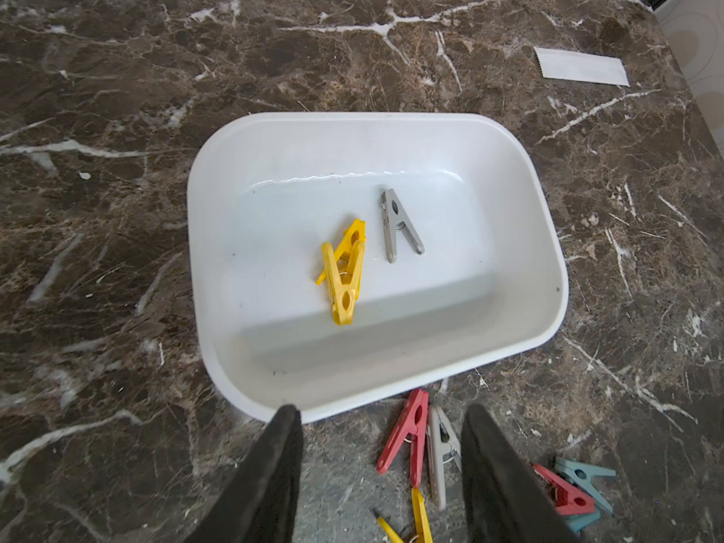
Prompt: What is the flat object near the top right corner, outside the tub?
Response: It is a small white rectangular strip that looks like paper or tape.

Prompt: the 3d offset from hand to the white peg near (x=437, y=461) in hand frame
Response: Relative to the jaws and in their own frame, the white peg near (x=437, y=461) is 3.9 cm right, 15.6 cm down and 8.6 cm forward.

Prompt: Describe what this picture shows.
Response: A gripper's two dark fingers reach in over a brown marble-patterned surface, where colorful clothespins lie in and beside a white plastic tub.

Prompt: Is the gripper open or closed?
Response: The gripper is open.

